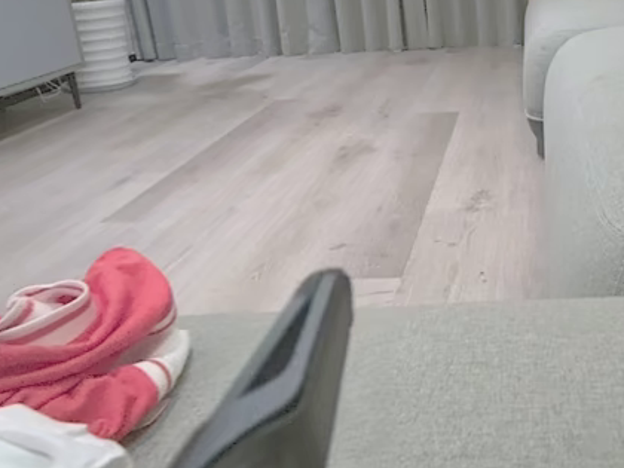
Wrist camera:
more distant: the surface at 245,245 or the surface at 501,34 - the surface at 501,34
the surface at 257,69–the surface at 419,422 distance - 3.25 m
depth reading for the surface at 257,69 - 3.43 m
nearer item, the surface at 8,268 vs the surface at 70,95 - the surface at 8,268
closer: the surface at 535,162 or the surface at 419,422 - the surface at 419,422
3D dist the surface at 70,95 to the surface at 501,34 - 1.94 m
dist the surface at 535,162 to the surface at 8,268 - 1.18 m
